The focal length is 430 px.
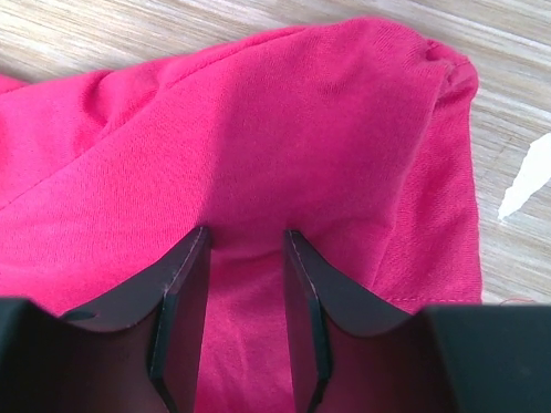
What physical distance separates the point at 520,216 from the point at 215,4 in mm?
122

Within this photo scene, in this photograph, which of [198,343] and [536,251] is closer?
[198,343]

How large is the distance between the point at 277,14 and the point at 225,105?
3.5 centimetres

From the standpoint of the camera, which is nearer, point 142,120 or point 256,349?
point 142,120

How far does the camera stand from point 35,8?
0.476 feet

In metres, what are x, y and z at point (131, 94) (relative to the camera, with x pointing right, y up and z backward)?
(-0.047, 0.037, -0.138)

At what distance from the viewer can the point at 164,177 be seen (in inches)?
5.57

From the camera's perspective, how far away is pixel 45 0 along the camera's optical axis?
144 mm

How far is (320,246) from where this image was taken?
0.15 m

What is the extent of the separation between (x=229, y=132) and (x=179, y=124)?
0.053ft

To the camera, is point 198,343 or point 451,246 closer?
point 198,343

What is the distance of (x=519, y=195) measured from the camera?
14.4cm

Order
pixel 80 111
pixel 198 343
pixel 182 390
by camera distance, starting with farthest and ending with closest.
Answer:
pixel 80 111 > pixel 198 343 > pixel 182 390

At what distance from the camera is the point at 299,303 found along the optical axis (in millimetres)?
96

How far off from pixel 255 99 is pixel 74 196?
70 mm

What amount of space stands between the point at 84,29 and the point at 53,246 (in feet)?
0.26

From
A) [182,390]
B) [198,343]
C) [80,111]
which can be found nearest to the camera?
[182,390]

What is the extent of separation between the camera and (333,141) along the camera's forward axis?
137 mm

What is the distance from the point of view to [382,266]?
0.485ft

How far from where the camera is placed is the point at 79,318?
4.0 cm

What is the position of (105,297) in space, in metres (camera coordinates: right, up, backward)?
(-0.034, -0.018, -0.084)

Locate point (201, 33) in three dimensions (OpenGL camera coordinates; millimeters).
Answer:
(-25, 58, -142)

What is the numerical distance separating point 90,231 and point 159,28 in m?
0.07
